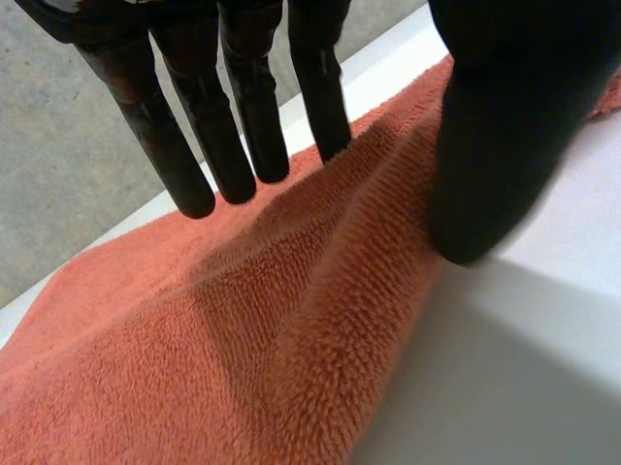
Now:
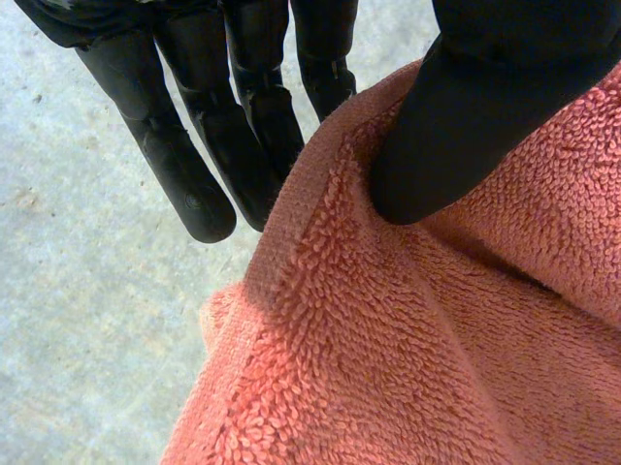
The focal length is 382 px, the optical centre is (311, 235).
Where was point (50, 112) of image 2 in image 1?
out of view
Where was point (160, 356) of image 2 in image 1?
[35, 140]
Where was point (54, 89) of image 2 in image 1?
out of view
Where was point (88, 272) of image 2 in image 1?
out of view
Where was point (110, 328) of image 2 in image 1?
out of view
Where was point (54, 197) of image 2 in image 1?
out of view
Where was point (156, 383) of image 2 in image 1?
[24, 172]
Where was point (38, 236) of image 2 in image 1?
out of view
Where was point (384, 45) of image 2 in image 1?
out of view
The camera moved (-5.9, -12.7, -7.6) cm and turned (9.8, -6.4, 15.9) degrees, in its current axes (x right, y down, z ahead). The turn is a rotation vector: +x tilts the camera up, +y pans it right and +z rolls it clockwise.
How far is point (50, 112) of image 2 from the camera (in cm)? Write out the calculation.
Same point in image 1: out of view, so can't triangulate
Depth by eye ~ 52.1 cm
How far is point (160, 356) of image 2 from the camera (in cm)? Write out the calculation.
Same point in image 1: (35, 140)
Lens distortion: small
Corrected for the turn = (35, 140) rotated by (-9.8, 6.4, -15.9) degrees = (92, 277)
Parallax in y = 277 - 356 = -79 px
Pixels from centre = 277 - 235 = 42 px
Depth = (focal length * move down - pixels from centre * move ahead) / parallax = (382 * (-12.7) - 42 * (-7.6)) / (-79) = (-4851.4 - (-319.2)) / (-79) = -4532.2 / (-79) = 57.4 cm
